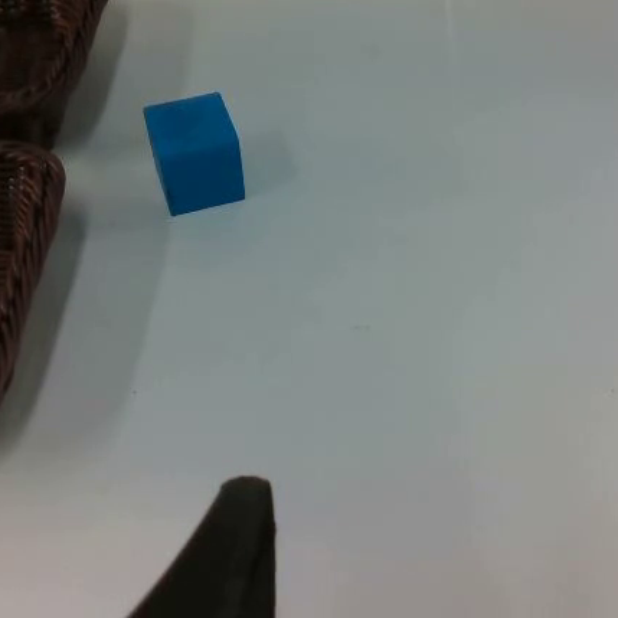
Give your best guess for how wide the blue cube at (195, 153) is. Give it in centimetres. 5.0 cm
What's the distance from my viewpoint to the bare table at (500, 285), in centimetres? 50.3 cm
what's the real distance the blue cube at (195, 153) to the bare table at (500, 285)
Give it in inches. 7.6 in
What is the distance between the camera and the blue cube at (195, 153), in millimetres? 514 mm
